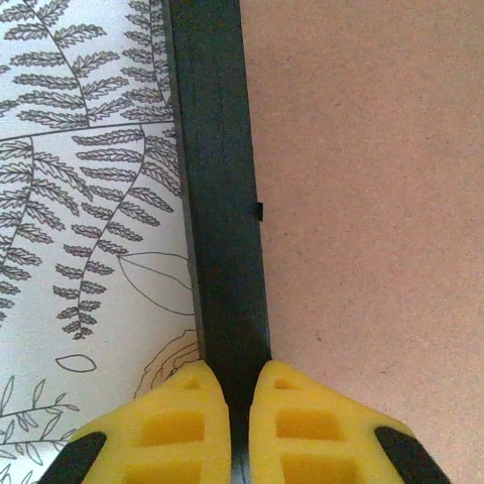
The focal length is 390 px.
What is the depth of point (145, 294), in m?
0.099
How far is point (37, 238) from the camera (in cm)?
9.2
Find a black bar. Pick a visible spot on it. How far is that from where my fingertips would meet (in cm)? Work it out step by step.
Where the fingertips would meet: pixel (239, 386), depth ~ 9.4 cm
Black bar: pixel (203, 27), depth ~ 8.7 cm
Forward = object depth - fingertip depth = 8.7 - 9.4 = -0.7 cm
Right of the fingertips ~ -0.8 cm
Down from the fingertips ~ -8.2 cm
Straight-line distance = sqrt(forward**2 + right**2 + down**2) = sqrt((-0.7)**2 + (-0.8)**2 + (-8.2)**2) = 8.3 cm
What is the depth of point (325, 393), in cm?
7.5
